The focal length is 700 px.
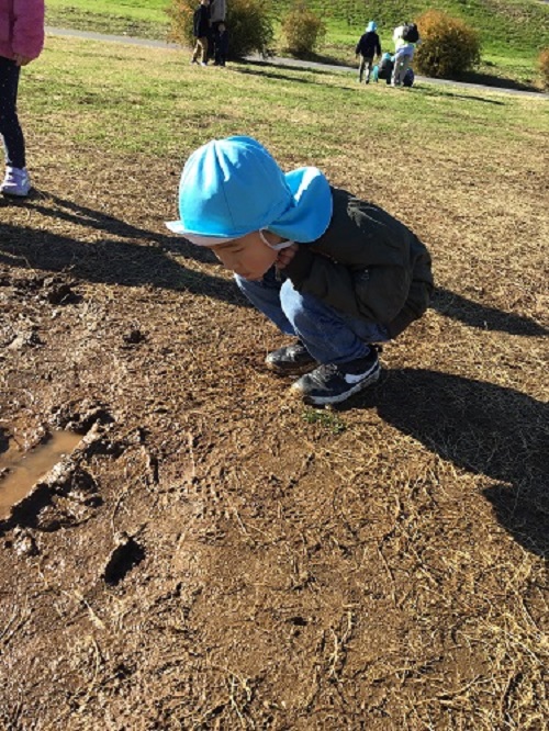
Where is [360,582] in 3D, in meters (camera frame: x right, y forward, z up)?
(0.26, 2.12, -0.65)

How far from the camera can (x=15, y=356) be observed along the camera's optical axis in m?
2.96

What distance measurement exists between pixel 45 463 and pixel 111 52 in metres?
13.6

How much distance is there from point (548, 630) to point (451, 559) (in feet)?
1.11

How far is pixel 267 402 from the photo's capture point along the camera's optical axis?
2.88 m

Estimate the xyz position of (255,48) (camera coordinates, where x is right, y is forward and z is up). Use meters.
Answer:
(-0.51, 18.70, 8.41)

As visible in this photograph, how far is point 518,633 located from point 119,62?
12459 millimetres

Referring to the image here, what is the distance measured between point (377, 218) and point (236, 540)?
47.5 inches

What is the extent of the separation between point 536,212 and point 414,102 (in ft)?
23.9

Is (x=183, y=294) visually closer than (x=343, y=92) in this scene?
Yes

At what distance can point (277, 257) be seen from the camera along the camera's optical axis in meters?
2.36

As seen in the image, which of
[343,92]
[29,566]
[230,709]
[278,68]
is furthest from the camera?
[278,68]

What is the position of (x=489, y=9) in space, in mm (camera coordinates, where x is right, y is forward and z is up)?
(9730, 31938, 16150)

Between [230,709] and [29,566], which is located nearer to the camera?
[230,709]

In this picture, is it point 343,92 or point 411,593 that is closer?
point 411,593

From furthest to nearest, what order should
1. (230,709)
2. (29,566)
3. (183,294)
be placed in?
(183,294), (29,566), (230,709)

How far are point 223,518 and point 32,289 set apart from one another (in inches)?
71.5

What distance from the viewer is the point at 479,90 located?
1820 centimetres

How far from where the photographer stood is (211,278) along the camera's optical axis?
3.84 meters

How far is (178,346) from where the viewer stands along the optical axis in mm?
3189

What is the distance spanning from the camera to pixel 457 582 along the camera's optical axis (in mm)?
2158

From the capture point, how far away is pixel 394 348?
3.35m

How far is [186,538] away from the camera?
2.18 metres
